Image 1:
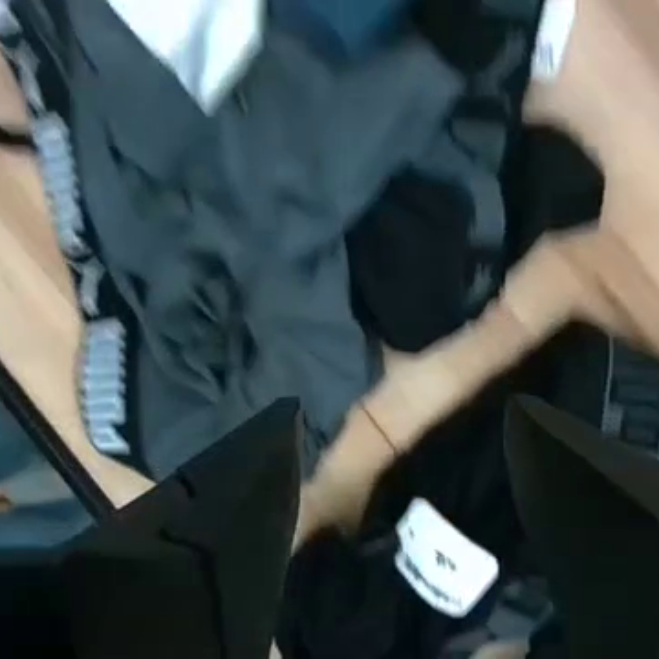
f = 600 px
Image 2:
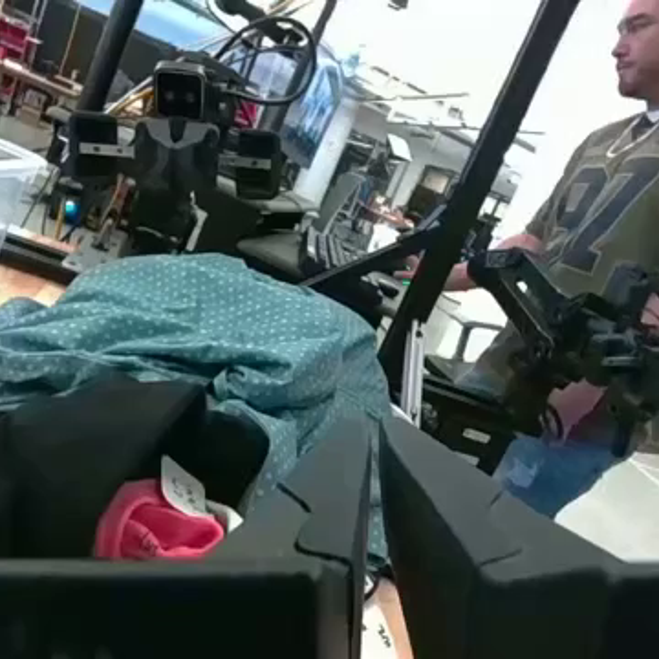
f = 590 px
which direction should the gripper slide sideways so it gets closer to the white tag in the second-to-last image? Right.
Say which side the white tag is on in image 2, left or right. Left.
